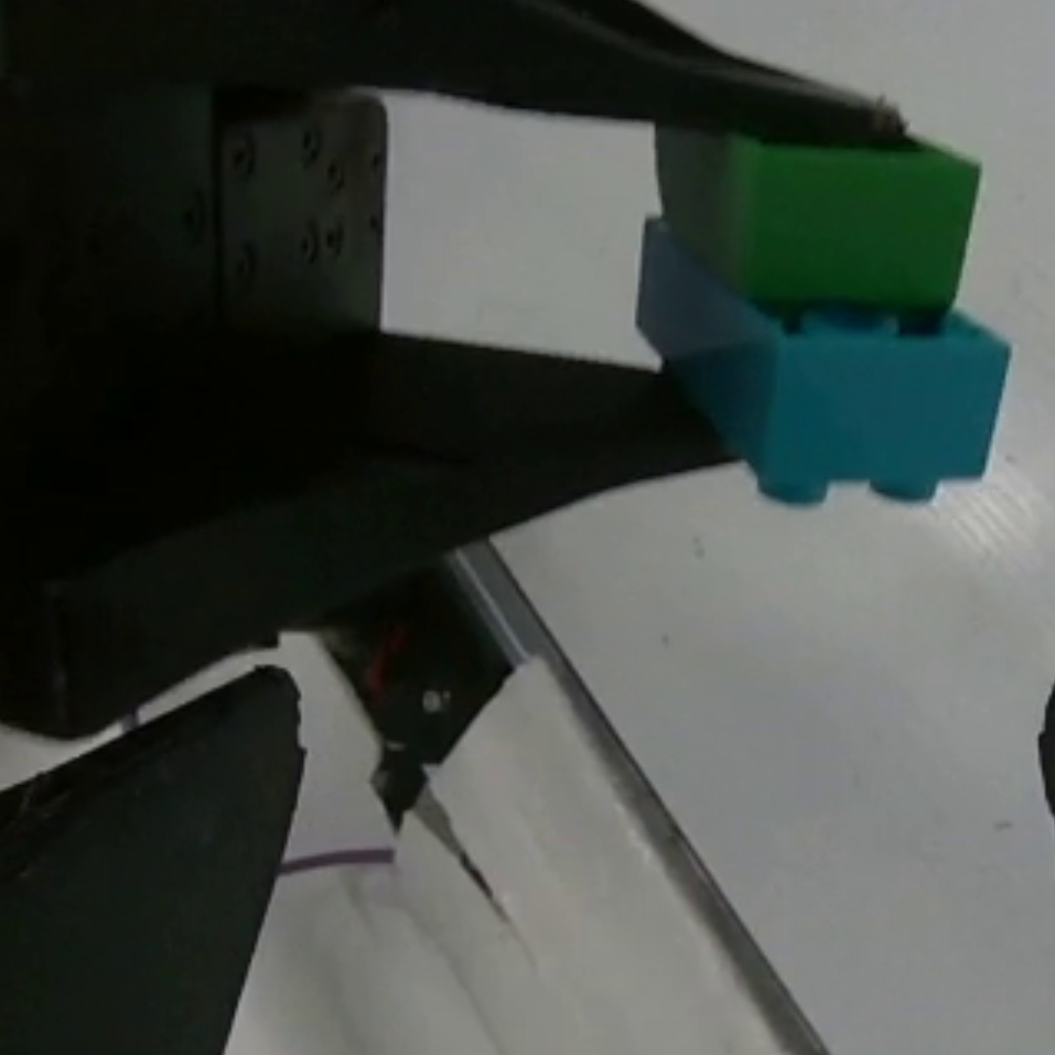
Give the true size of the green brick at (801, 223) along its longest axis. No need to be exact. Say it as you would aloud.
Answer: Forty-three millimetres
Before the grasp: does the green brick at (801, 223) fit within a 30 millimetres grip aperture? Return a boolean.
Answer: True
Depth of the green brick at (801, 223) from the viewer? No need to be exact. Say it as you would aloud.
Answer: One hundred sixty-six millimetres
